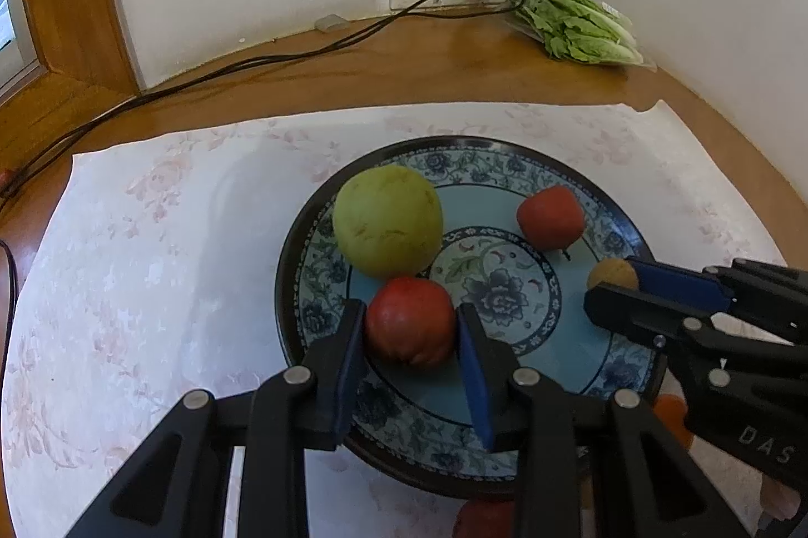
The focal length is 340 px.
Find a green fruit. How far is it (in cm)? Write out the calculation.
Position in the image: (388, 217)
Endpoints: (334, 230), (441, 213)
Apparent size = sqrt((441 - 334)^2 + (230 - 213)^2) = 108 px
Actual size ≈ 4.0 cm
Distance from the camera = focal length * actual size / apparent size = 340 * 4.0 / 108 = 12.6 cm
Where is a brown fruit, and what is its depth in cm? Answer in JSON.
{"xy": [617, 272], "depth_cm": 12.8}
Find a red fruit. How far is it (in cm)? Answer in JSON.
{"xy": [549, 217], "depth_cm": 14.5}
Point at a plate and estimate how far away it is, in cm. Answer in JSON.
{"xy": [414, 432], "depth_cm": 10.1}
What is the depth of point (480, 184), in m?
0.185
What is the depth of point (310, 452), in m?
0.100
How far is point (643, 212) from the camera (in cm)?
19.5
